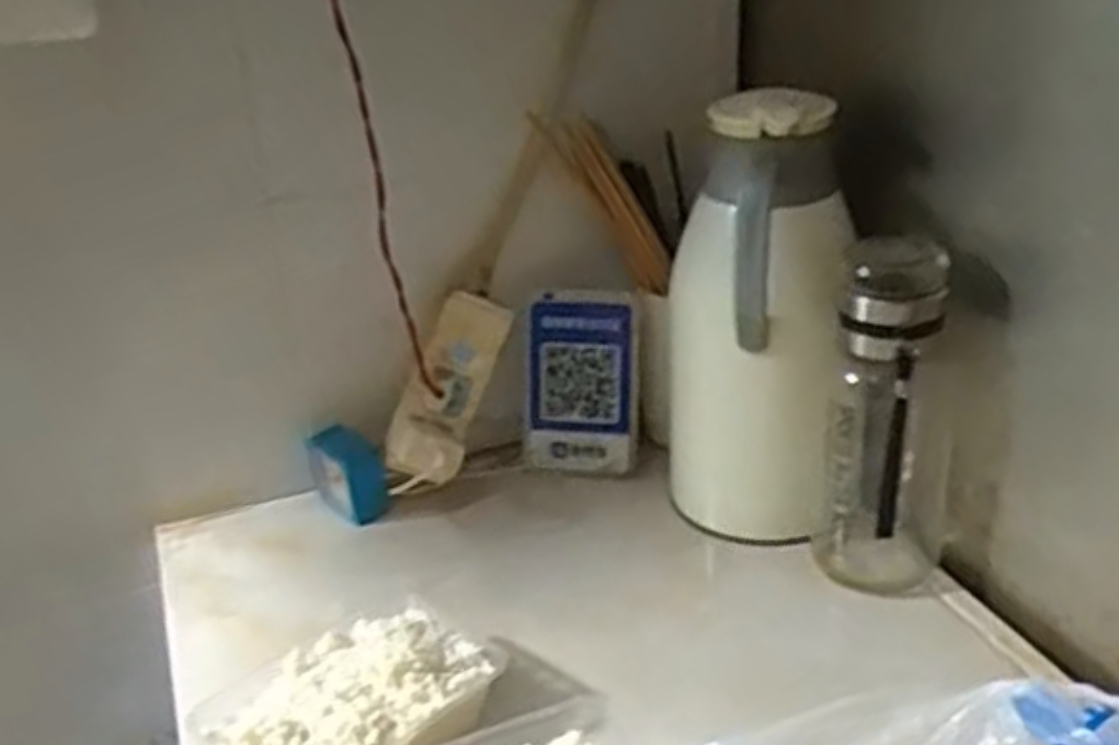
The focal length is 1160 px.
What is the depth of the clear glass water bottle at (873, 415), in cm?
76.9
